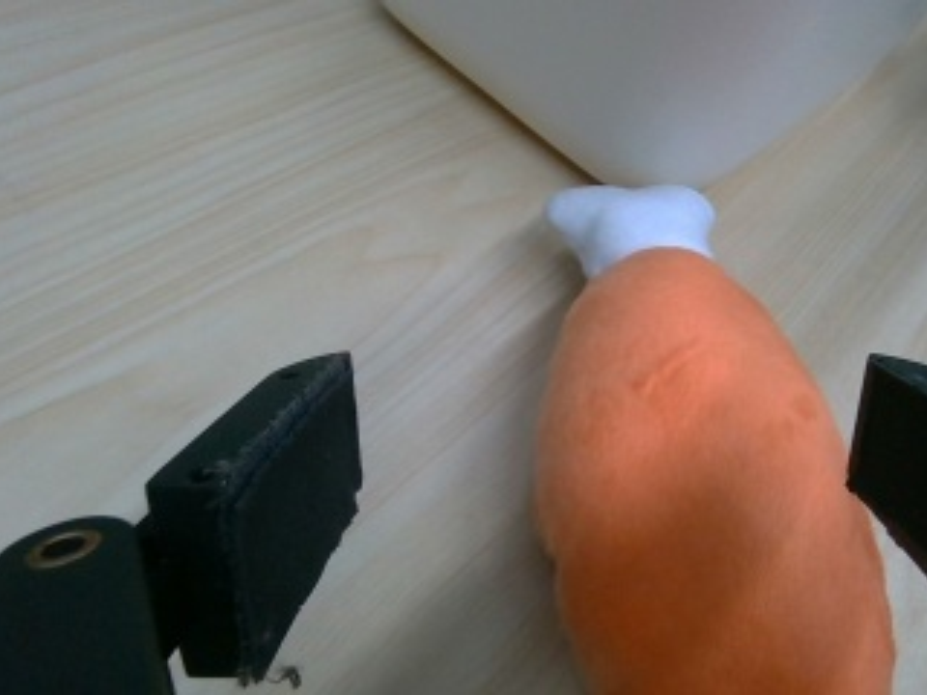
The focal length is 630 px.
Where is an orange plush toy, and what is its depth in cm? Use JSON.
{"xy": [705, 525], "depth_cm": 11.5}
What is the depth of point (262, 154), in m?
0.202
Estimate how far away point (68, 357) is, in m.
0.154
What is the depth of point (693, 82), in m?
0.177
